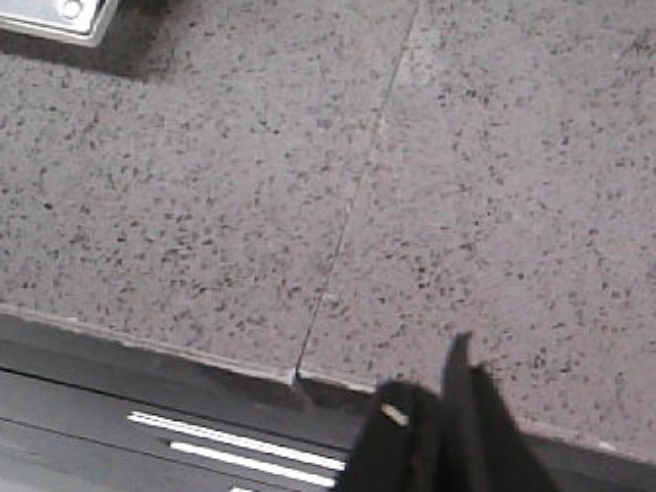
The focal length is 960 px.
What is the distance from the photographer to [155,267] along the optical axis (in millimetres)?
326

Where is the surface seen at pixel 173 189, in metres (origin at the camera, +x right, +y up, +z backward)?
(-0.053, 0.020, -0.337)

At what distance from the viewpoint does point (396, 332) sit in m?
0.304

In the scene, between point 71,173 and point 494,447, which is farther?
point 71,173

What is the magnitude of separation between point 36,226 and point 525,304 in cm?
16.7

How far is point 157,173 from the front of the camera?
0.341 m

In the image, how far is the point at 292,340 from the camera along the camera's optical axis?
30.9cm

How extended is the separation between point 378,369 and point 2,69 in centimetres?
18.3

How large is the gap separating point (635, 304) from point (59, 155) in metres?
0.203

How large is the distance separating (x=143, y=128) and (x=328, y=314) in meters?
0.099

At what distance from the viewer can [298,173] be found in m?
0.333

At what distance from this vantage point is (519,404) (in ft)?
0.950

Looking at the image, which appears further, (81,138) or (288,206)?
(81,138)

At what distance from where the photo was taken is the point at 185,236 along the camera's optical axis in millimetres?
329

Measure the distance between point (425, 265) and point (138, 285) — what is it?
94 millimetres

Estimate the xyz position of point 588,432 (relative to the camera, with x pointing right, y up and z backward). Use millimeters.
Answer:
(77, -55, -283)

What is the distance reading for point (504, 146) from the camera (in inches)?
12.82

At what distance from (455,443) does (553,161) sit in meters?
0.238

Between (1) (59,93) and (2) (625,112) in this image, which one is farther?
(1) (59,93)

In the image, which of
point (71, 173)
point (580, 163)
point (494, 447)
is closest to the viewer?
point (494, 447)

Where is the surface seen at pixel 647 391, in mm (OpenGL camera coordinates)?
(96, -43, -285)

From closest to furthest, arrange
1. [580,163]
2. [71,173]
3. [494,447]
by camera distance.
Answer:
[494,447], [580,163], [71,173]

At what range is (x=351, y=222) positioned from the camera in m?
0.322
